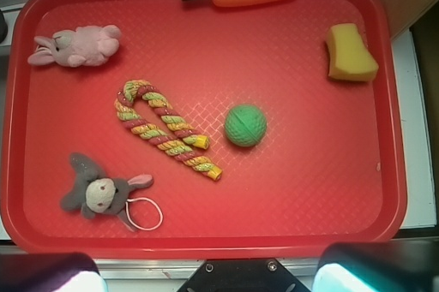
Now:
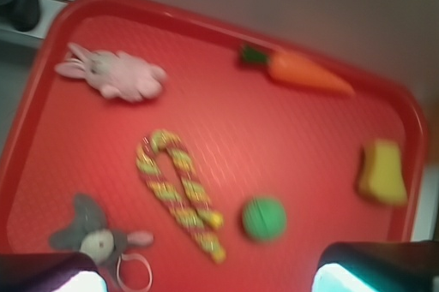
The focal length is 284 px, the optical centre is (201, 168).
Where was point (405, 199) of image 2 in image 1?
[380, 71]
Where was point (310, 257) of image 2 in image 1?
[305, 153]
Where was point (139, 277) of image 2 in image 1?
[149, 215]
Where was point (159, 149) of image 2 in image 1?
[134, 96]
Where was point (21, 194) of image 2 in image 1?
[28, 176]
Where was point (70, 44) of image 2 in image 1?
[35, 38]
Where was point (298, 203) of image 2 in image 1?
[277, 107]
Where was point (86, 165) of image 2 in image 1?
[76, 133]
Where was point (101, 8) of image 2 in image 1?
[53, 1]
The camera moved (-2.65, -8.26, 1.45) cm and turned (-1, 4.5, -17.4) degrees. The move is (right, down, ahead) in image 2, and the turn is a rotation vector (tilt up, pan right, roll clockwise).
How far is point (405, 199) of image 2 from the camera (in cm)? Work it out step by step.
Same point in image 1: (380, 71)
Lens distortion: too large to triangulate
Estimated depth ≈ 28.6 cm
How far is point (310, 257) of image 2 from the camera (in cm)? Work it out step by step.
Same point in image 1: (305, 153)
Lens distortion: small
With the camera's turn undone = (305, 153) rotated by (1, -4.5, 17.4) degrees = (281, 176)
Disparity in y = 176 - 257 = -81 px
Pixels from centre = 176 - 168 = 8 px
Depth = (focal length * move down - pixels from centre * move ahead) / disparity = (284 * (-8.26) - 8 * 1.45) / (-81) = (-2345.84 - 11.6) / (-81) = -2357.44 / (-81) = 29.1 cm
